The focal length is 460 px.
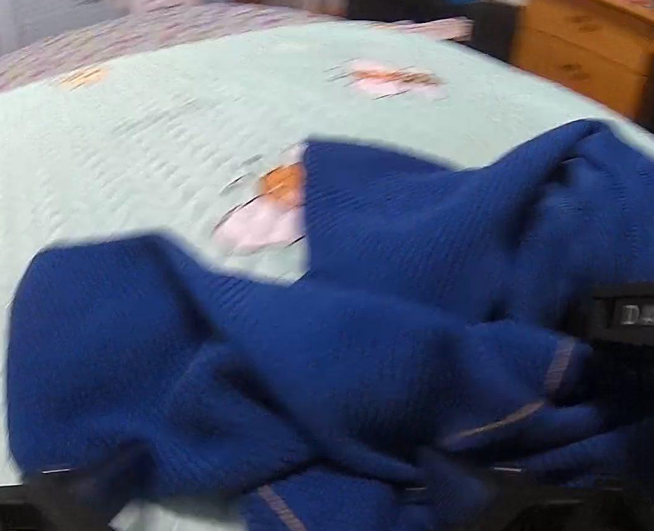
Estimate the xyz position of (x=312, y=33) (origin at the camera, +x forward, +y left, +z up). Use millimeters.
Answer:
(686, 15, 383)

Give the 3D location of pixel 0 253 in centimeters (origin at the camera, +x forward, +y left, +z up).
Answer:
(19.9, 17.1, 1.2)

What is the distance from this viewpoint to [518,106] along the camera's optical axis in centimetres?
49.9

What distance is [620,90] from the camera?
969 mm

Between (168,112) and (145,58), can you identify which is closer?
(168,112)

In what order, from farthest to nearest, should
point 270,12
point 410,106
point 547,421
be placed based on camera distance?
point 270,12 > point 410,106 > point 547,421

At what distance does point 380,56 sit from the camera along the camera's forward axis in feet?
1.934

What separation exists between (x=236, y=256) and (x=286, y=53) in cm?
44.0

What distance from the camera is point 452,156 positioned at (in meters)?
0.333

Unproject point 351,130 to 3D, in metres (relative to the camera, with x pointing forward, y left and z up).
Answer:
(0.347, -0.021, 0.105)

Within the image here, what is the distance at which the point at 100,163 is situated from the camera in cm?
27.9

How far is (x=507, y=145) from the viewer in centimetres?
37.8

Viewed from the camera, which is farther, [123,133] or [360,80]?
[360,80]

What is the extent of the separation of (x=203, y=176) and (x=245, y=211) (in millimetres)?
50

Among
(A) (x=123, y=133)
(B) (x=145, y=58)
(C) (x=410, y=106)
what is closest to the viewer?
(A) (x=123, y=133)

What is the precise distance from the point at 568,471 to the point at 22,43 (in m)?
2.445

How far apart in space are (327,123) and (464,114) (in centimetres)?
15.8

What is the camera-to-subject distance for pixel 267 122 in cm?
34.6

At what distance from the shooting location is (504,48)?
124.3 centimetres

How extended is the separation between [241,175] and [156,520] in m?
0.210

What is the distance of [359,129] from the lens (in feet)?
1.153

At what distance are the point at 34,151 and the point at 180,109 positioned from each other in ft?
0.417

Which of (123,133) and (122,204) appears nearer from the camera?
(122,204)
